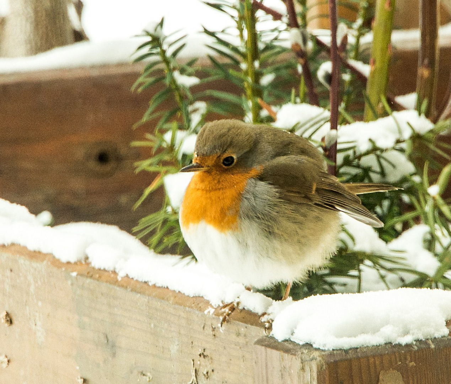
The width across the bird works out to 9 cm.
